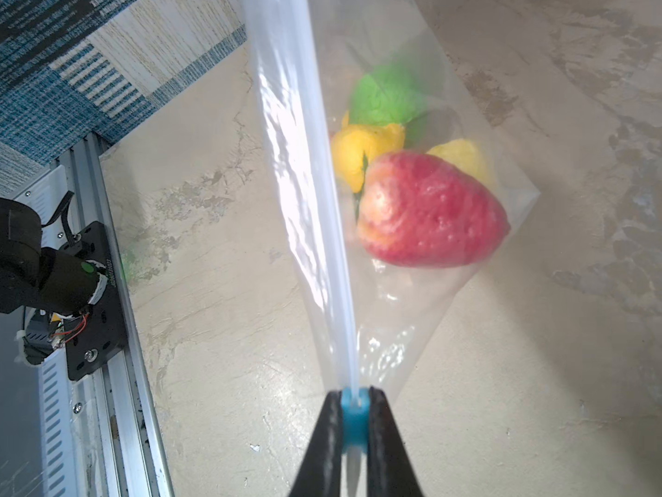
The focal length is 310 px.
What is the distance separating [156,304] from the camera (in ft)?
1.260

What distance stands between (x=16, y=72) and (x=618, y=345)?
79.1 cm

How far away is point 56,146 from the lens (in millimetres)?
579

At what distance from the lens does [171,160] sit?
0.477m

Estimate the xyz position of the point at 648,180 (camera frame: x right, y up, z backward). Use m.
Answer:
(0.268, 0.054, -0.242)

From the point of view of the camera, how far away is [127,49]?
1.747 ft

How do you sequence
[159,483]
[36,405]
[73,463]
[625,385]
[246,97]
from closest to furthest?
[625,385] < [159,483] < [73,463] < [36,405] < [246,97]

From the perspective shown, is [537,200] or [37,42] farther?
[37,42]

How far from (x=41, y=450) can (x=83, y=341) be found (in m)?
0.104

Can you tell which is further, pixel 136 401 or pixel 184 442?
pixel 136 401

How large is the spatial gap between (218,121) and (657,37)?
53.2 centimetres

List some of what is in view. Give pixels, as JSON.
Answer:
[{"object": "red strawberry", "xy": [429, 216]}, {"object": "zipper", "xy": [300, 153]}]

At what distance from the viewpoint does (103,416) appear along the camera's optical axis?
350mm

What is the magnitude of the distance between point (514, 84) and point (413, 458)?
0.353 m

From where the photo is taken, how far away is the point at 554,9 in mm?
337

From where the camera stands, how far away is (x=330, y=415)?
84 mm

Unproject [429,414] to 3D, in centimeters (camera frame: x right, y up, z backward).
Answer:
(7.7, -11.9, -24.2)

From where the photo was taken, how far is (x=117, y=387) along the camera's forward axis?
360 millimetres
